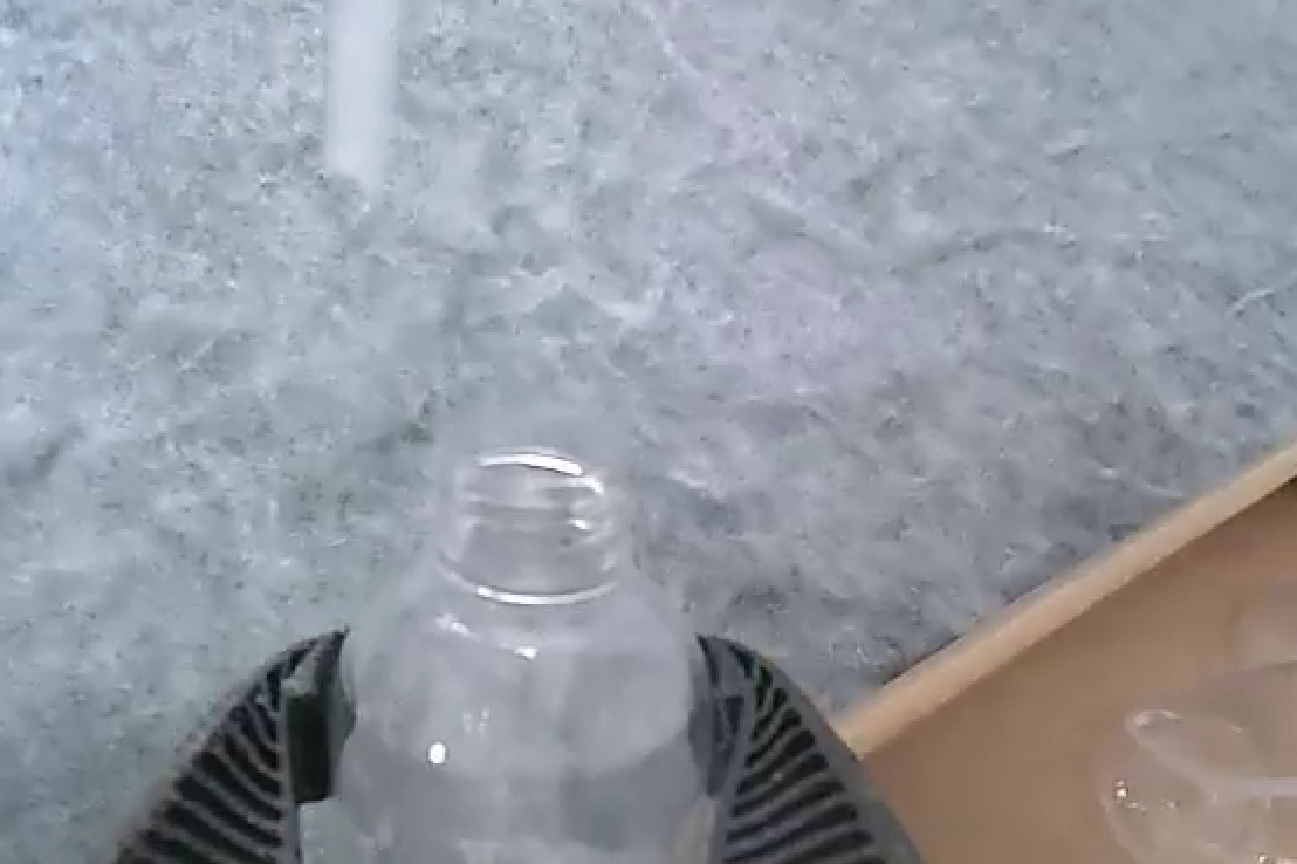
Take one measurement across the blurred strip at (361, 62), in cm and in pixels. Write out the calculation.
Actual span ≈ 1.7 cm
Edges: (329, 61), (397, 65)
Span in pixels = √((397 − 329)² + (65 − 61)²) = 68 px
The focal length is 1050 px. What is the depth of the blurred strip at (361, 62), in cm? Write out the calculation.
Depth = focal length × actual span / span in pixels = 1050 × 1.7 / 68 = 26.2 cm
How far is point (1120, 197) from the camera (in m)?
0.28
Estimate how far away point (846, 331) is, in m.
0.26
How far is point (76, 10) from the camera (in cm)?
27.1
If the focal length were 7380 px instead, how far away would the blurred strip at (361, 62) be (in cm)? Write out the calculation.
Depth = focal length × actual span / span in pixels = 7380 × 1.7 / 68 = 184.5 cm
